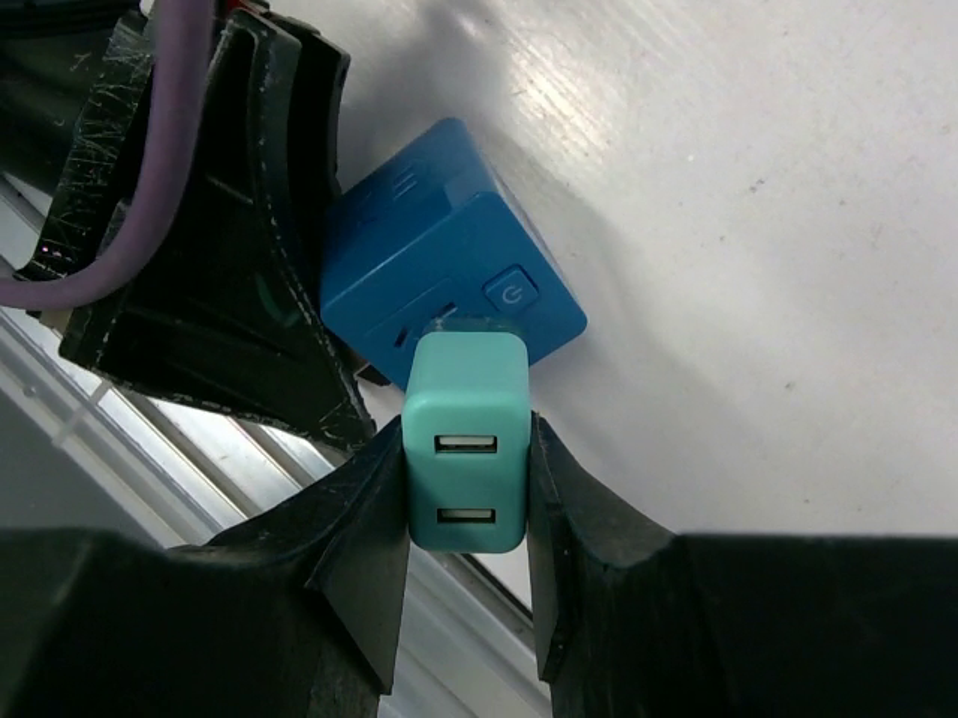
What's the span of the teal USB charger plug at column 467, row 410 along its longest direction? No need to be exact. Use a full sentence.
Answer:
The true length of the teal USB charger plug at column 467, row 410, not its pixel size, is 2 inches.
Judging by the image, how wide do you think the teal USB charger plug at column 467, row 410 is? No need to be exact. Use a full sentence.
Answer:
For the teal USB charger plug at column 467, row 410, the width is 1 inch.
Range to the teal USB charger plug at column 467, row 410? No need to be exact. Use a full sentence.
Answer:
From the viewpoint of this photo, the teal USB charger plug at column 467, row 410 is 5 inches away.
